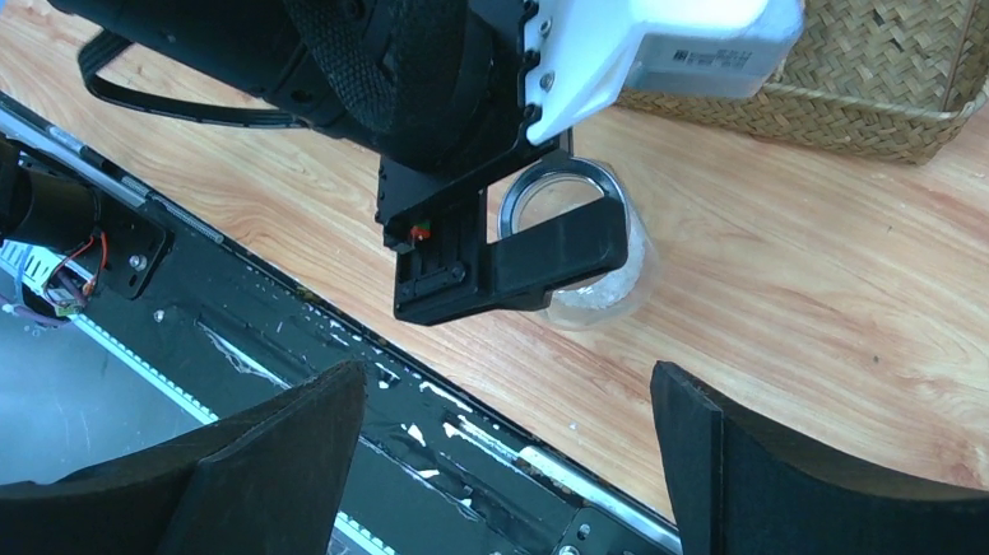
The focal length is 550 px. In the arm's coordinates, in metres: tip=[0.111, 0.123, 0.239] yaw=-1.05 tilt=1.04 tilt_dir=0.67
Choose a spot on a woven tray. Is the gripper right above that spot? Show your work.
Woven tray: pixel (920, 77)
Where the gripper would land: (604, 383)
Error right in the image ≈ 0.203 m
Error up in the image ≈ 0.189 m
Image right, in the arm's axes = (cos(yaw), sin(yaw)) = (cos(-1.05), sin(-1.05)) = (0.498, -0.867)
Image up, in the arm's axes = (-sin(yaw), cos(yaw)) = (0.867, 0.498)
Move = error right * image right + error up * image up = 0.203 * (0.498, -0.867) + 0.189 * (0.867, 0.498) = (0.265, -0.082) m
Target = tip + move = (0.111, 0.123) + (0.265, -0.082) = (0.376, 0.041) m
Length of the move = sqrt(0.265^2 + (-0.082)^2) = 0.277 m
Lined up (within 0.02 m)? 0.277 >= 0.02, so no
